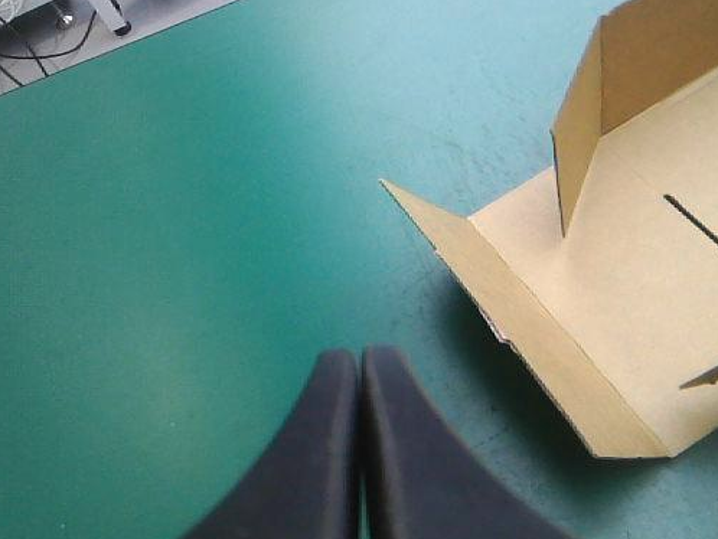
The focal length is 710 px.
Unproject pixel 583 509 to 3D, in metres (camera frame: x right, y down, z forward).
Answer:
(0.113, 0.121, 0.377)

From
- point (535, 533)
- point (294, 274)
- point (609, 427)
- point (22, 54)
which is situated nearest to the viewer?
point (535, 533)

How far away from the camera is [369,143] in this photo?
0.527 meters

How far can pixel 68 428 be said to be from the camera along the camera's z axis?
0.465 meters

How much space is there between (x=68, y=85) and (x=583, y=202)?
1.535ft

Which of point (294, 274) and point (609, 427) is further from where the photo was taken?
point (294, 274)

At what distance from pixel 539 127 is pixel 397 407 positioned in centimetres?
43.9

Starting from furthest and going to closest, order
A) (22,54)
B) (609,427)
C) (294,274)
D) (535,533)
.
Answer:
(22,54), (294,274), (609,427), (535,533)

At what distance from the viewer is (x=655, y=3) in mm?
381

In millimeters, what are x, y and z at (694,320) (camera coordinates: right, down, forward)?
(180, 27, 393)

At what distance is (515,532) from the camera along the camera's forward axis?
0.226ft

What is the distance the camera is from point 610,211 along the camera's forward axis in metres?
0.435

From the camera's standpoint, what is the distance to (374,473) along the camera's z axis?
0.092 m

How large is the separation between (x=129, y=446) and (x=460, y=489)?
0.411m

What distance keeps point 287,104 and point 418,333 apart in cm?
23.3

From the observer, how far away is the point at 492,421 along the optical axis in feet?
1.339

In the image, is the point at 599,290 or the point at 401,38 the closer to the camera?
the point at 599,290

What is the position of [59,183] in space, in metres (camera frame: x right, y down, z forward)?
(-0.245, -0.070, 0.579)

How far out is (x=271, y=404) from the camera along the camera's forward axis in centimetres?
44.2

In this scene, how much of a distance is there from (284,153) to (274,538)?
19.21 inches

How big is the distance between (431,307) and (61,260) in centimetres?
28.5

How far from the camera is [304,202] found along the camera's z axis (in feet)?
1.683

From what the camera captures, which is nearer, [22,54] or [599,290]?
[599,290]
